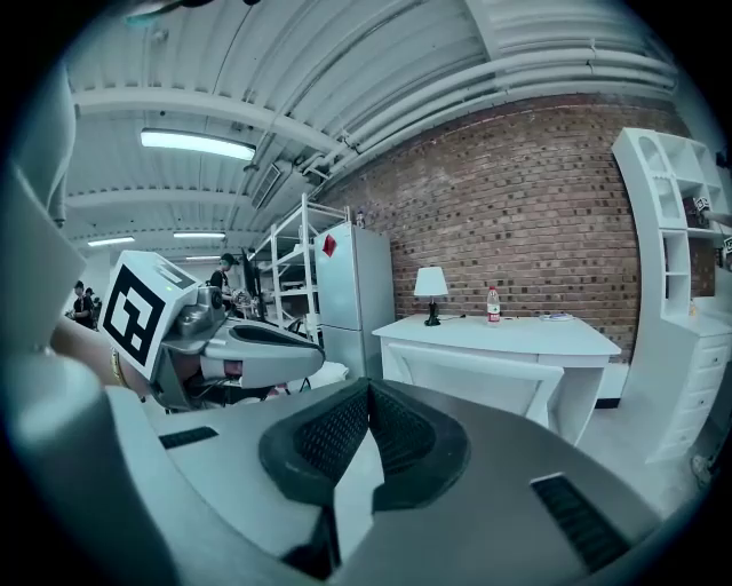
the spot at 260,188 range from camera:
217 cm
the spot at 238,157 camera range:
127 cm
depth excess of the spot at 389,219 over the spot at 435,310:
67 cm
the spot at 328,187 or the spot at 381,305 in front:
the spot at 381,305
depth to the spot at 307,215:
157 cm
